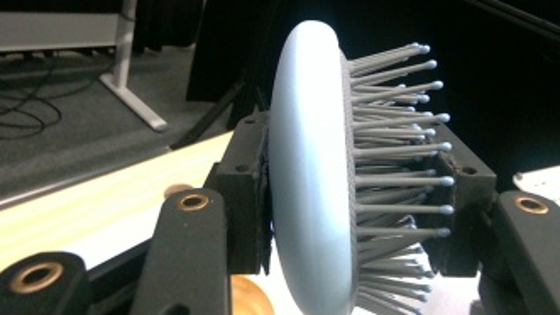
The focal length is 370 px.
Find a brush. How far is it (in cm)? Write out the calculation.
Position in the image: (373, 122)
Edge pixels: (269, 171), (433, 171)
Apparent span = 433 - 269 = 164 px
Physical span ~ 3.8 cm
Depth = focal length * physical span / apparent span = 370 * 3.8 / 164 = 8.6 cm
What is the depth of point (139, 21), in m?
2.108
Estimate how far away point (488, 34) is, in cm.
118.8
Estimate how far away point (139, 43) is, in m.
2.185
